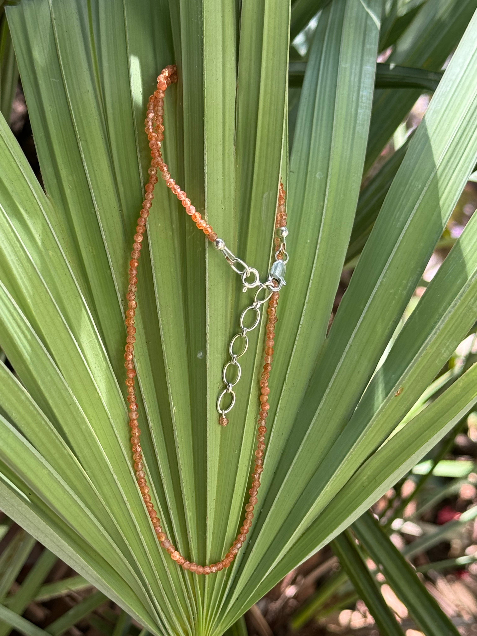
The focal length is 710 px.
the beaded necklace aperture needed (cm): 4.7
